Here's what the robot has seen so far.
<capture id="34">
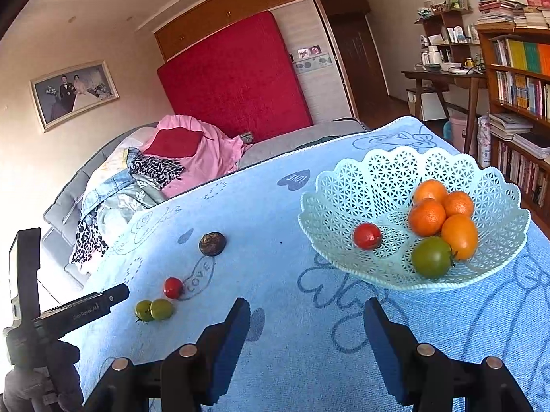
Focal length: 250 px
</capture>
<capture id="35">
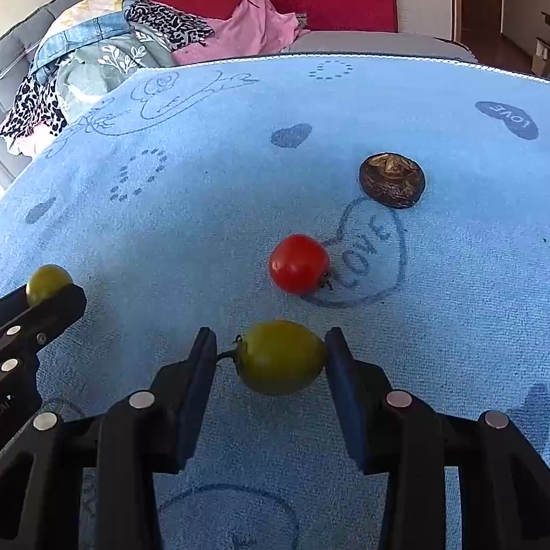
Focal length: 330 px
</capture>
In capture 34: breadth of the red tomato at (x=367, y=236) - 2.9 cm
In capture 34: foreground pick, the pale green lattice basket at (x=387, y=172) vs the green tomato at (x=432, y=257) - The green tomato
